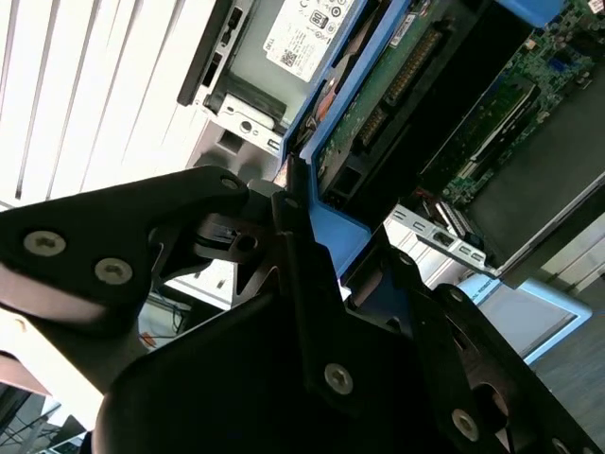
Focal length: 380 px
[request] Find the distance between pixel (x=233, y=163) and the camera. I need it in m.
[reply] about 0.489 meters
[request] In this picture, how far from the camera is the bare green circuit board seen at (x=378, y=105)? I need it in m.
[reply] about 0.122 meters
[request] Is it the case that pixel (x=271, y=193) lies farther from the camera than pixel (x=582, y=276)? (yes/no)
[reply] no
